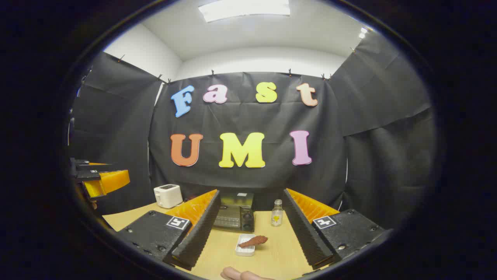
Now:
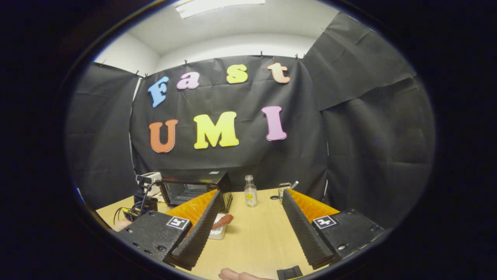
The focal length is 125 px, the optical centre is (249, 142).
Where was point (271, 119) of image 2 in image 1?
[298, 144]
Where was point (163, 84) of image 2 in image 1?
[188, 93]
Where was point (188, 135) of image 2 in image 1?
[213, 152]
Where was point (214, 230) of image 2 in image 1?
[245, 248]
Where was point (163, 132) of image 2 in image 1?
[186, 145]
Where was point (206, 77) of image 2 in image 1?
[235, 93]
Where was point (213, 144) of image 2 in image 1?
[239, 164]
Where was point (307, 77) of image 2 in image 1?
[333, 100]
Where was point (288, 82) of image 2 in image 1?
[316, 105]
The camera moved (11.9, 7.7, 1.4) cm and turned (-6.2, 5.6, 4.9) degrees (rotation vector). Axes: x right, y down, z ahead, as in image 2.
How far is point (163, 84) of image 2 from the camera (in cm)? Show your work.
Same point in image 1: (188, 93)
Lens distortion: too large to triangulate
Depth by eye ≈ 89.0 cm
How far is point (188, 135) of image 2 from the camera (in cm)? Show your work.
Same point in image 1: (213, 152)
Lens distortion: too large to triangulate
Depth by eye ≈ 91.4 cm
